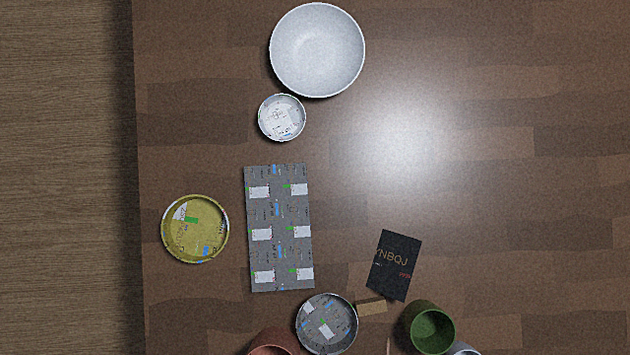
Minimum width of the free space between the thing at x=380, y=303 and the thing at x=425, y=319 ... 3.1cm
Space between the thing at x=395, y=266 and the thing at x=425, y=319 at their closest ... 1.9cm
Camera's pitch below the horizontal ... 88 deg
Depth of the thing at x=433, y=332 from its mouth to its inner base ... 9.0cm
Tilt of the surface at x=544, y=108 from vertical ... 90 deg
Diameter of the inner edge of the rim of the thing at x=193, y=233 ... 11.2cm
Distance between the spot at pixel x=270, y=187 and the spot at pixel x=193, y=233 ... 16.3cm
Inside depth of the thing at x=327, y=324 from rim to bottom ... 4.4cm
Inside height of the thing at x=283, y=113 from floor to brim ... 3.1cm
